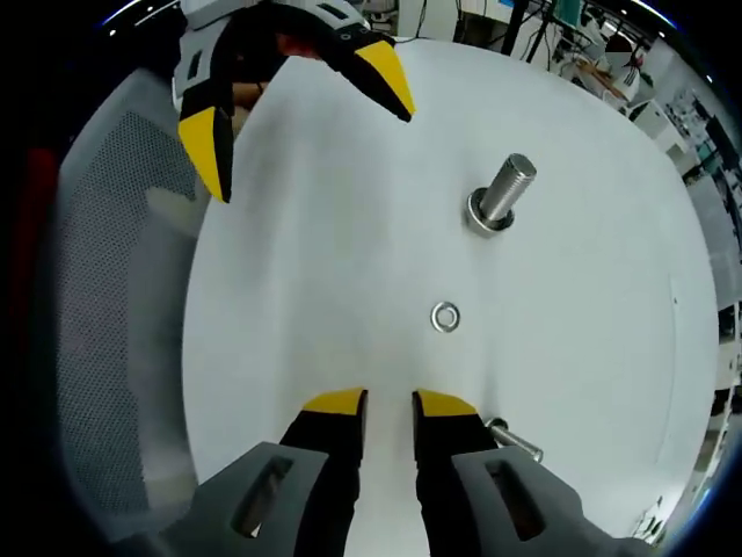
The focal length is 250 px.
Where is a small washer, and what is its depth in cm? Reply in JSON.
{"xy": [444, 316], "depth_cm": 15.3}
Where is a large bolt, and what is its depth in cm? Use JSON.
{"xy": [488, 211], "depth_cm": 14.7}
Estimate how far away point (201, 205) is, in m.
0.208
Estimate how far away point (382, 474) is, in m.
0.127
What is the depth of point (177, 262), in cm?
19.2
